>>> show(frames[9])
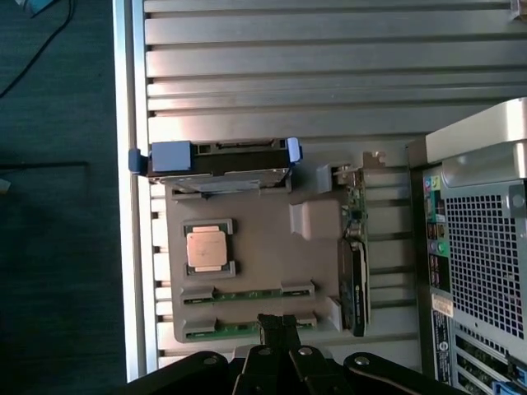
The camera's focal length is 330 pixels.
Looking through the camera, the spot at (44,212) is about 120.4 cm away.
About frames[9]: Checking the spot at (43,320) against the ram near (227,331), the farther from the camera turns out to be the spot at (43,320).
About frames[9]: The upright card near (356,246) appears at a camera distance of 30.7 cm.
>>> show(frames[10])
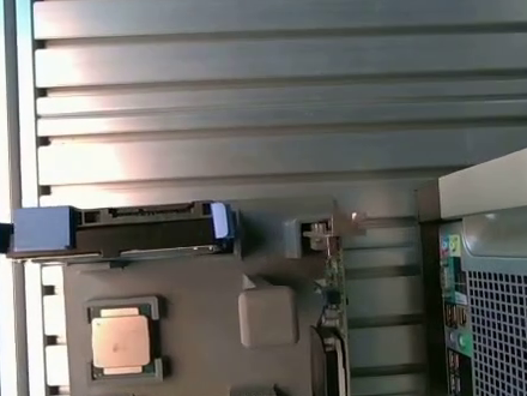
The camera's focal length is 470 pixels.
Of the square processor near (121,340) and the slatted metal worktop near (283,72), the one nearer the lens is the square processor.
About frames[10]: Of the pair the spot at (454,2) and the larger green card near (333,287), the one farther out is the spot at (454,2).
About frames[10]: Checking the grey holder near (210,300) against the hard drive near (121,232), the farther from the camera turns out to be the grey holder.
